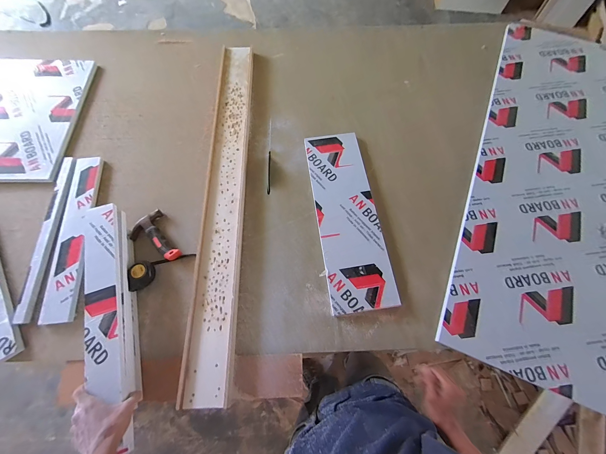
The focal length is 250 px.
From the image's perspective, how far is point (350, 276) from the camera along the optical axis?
2.183ft

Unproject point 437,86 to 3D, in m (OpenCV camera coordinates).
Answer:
(0.505, -0.528, 0.957)

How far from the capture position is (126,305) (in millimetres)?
617

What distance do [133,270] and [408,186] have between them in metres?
0.785

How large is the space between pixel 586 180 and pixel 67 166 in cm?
153.7

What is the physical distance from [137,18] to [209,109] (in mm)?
2043

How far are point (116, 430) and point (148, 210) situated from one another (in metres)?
0.520

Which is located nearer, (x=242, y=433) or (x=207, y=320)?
(x=207, y=320)

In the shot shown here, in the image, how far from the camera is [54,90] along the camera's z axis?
0.876 metres

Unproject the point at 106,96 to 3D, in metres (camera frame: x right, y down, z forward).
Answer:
(-0.693, -0.460, 0.899)

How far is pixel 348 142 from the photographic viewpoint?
2.688ft

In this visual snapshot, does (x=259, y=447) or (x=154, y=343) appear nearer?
(x=154, y=343)

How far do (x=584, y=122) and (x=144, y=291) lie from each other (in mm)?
1410

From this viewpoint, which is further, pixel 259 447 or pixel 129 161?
pixel 259 447

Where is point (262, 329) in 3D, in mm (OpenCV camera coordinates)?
(-100, 257, 636)

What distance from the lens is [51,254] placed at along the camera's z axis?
2.233 feet

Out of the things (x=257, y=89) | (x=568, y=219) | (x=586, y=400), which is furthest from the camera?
(x=257, y=89)

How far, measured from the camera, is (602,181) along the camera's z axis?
0.725 metres

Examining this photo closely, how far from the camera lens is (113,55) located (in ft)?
3.183

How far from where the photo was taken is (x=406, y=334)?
631 millimetres

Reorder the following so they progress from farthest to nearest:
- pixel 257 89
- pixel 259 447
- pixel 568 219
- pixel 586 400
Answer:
pixel 259 447, pixel 257 89, pixel 568 219, pixel 586 400

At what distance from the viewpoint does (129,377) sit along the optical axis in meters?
0.553

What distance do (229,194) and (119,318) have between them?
40.4 cm
